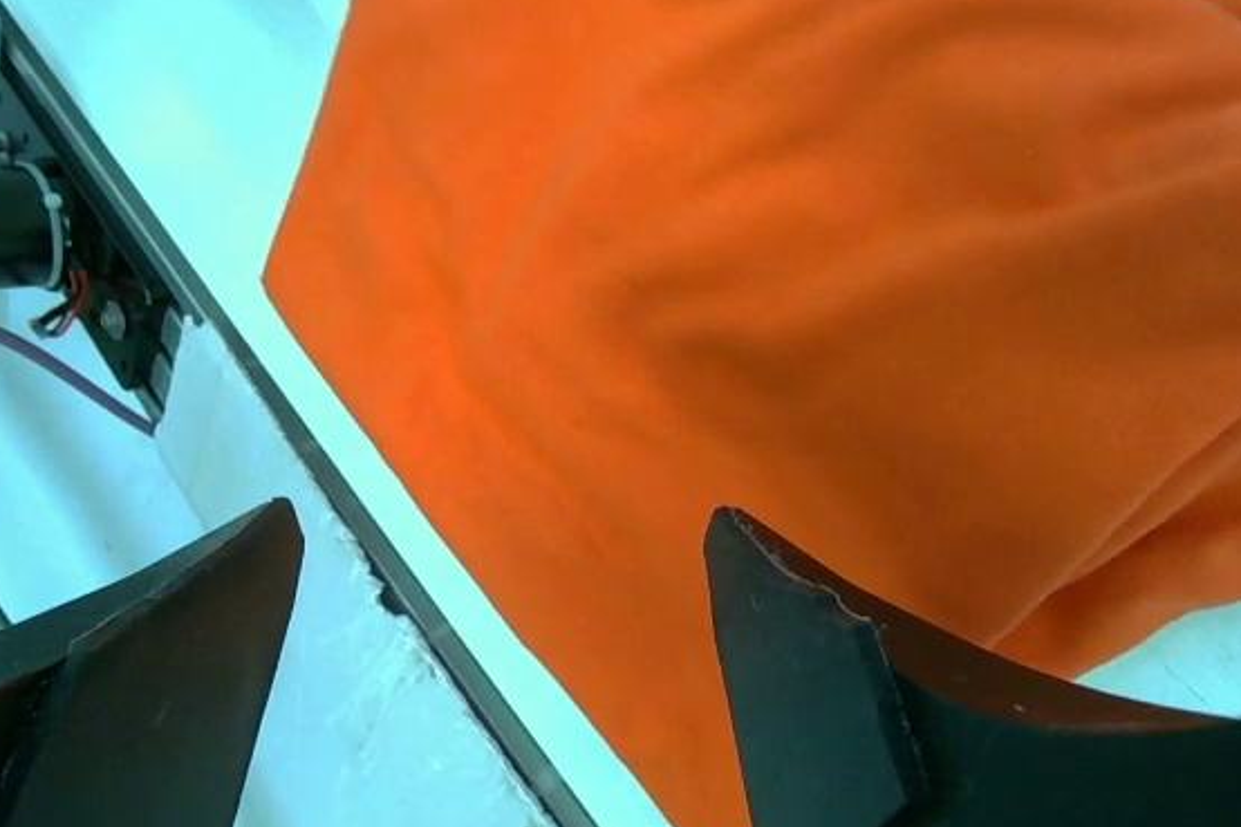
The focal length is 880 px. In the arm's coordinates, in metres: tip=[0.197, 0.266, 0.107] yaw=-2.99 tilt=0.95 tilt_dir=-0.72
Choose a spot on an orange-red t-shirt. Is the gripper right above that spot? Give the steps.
Orange-red t-shirt: pixel (782, 258)
Going straight down, the gripper lands at: (712, 455)
Offset right in the image ≈ 0.015 m
Offset up in the image ≈ 0.044 m
Image right, in the arm's axes = (cos(yaw), sin(yaw)) = (cos(-2.99), sin(-2.99)) = (-0.989, -0.151)
Image up, in the arm's axes = (-sin(yaw), cos(yaw)) = (0.151, -0.989)
Move = offset right × image right + offset up × image up = 0.015 × (-0.989, -0.151) + 0.044 × (0.151, -0.989) = (-0.008, -0.046) m
Goal = tip + move = (0.197, 0.266) + (-0.008, -0.046) = (0.189, 0.220) m
Distance to move = √((-0.008)² + (-0.046)²) = 0.047 m
Lined up (within 0.02 m)? 0.047 ≥ 0.02, so no
